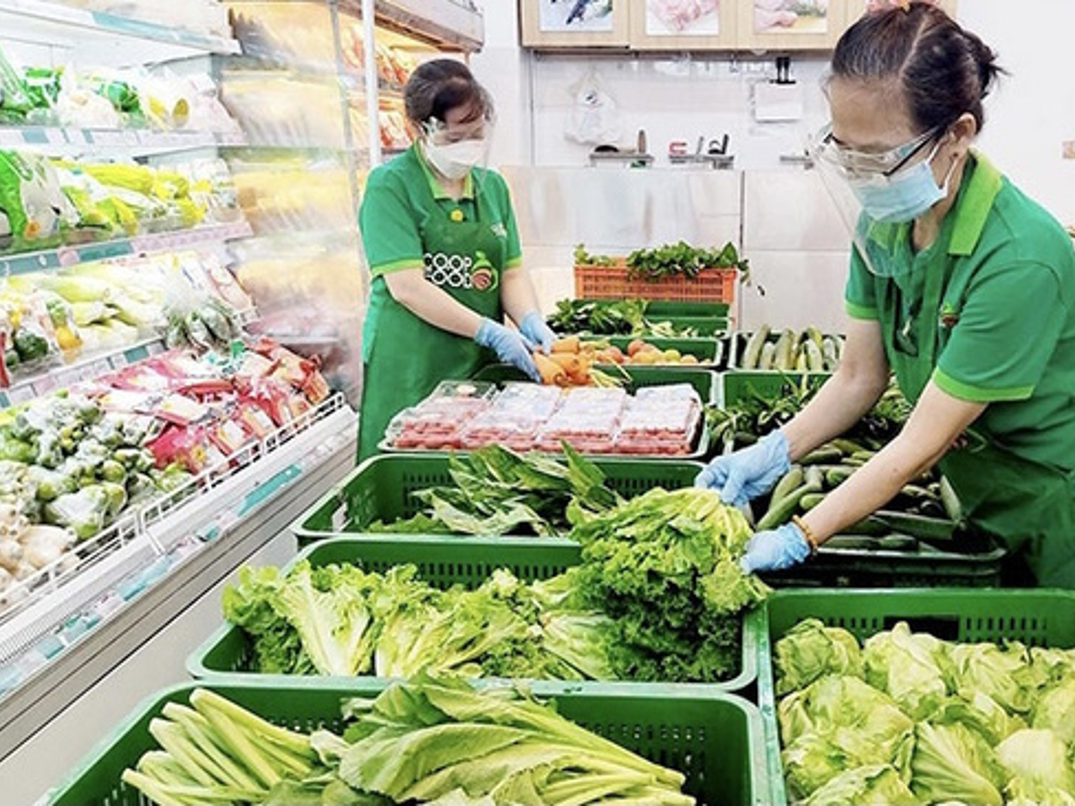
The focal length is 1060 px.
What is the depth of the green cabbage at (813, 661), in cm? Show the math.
Edges: (772, 658), (863, 658)
Actual span ≈ 14.6 cm
Span in pixels = 863 − 772 = 91 px
Depth = focal length × actual span ÷ span in pixels = 1060 × 14.6 ÷ 91 = 170.1 cm
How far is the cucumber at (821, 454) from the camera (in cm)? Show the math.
Edges: (797, 463), (841, 445)
Actual span ≈ 11.8 cm
Span in pixels = √((841 − 797)² + (463 − 445)²) = 48 px
Depth = focal length × actual span ÷ span in pixels = 1060 × 11.8 ÷ 48 = 260.6 cm
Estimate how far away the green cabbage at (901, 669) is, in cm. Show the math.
Edges: (870, 637), (947, 698)
Actual span ≈ 15.5 cm
Span in pixels = √((947 − 870)² + (698 − 637)²) = 98 px
Depth = focal length × actual span ÷ span in pixels = 1060 × 15.5 ÷ 98 = 167.7 cm
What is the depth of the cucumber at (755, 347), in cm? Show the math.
Edges: (762, 325), (746, 370)
Actual span ≈ 18.9 cm
Span in pixels = √((762 − 746)² + (370 − 325)²) = 48 px
Depth = focal length × actual span ÷ span in pixels = 1060 × 18.9 ÷ 48 = 417.4 cm
